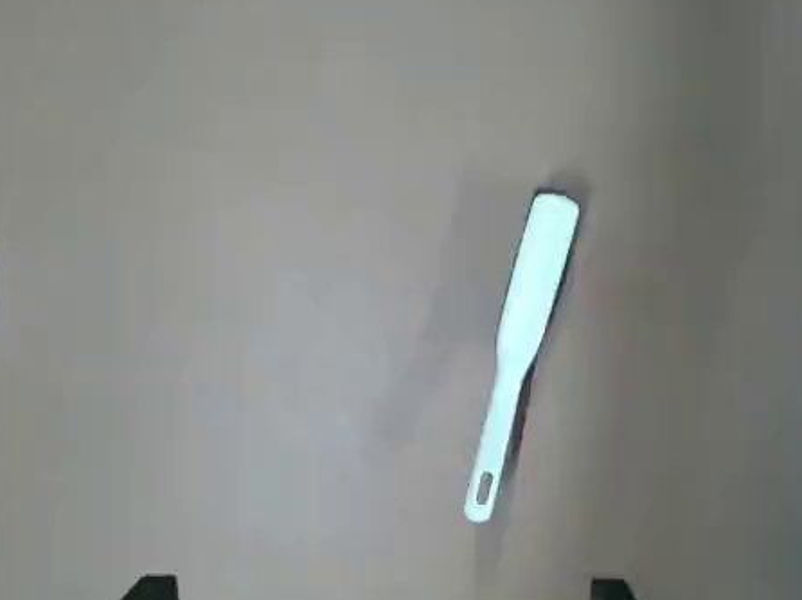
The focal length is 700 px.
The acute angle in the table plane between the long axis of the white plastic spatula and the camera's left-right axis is 76°.
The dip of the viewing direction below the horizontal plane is 83°.
